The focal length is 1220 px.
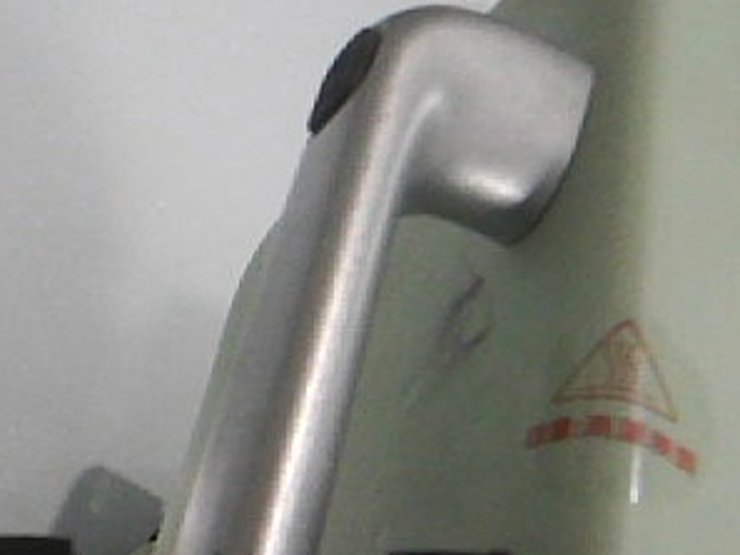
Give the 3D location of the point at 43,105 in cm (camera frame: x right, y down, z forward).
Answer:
(-11.5, -6.1, 42.7)

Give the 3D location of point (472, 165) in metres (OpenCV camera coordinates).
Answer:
(0.016, -0.018, 0.197)

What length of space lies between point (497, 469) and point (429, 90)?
0.196ft

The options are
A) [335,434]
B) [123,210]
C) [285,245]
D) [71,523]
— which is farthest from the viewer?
[123,210]

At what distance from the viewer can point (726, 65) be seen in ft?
0.73

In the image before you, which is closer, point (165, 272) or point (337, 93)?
point (337, 93)

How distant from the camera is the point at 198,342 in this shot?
434 mm

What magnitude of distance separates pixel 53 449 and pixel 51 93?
0.437ft

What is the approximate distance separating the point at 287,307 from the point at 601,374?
0.145 feet

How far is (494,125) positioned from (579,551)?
7.4 centimetres

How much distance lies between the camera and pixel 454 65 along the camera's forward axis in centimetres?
20.0

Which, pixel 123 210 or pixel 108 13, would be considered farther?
pixel 108 13

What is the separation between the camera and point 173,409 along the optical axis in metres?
0.41

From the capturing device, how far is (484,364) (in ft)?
0.64

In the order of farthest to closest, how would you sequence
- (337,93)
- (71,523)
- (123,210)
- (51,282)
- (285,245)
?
(123,210) → (51,282) → (71,523) → (337,93) → (285,245)

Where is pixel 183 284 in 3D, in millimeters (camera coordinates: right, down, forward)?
(-68, 3, 439)

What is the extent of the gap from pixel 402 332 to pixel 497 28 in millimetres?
56

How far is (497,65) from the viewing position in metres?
0.21

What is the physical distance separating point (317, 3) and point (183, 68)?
9.9cm

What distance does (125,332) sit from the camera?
16.28 inches

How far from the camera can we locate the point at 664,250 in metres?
0.19

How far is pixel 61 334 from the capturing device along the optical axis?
0.40 metres

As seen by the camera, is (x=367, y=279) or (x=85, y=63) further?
(x=85, y=63)
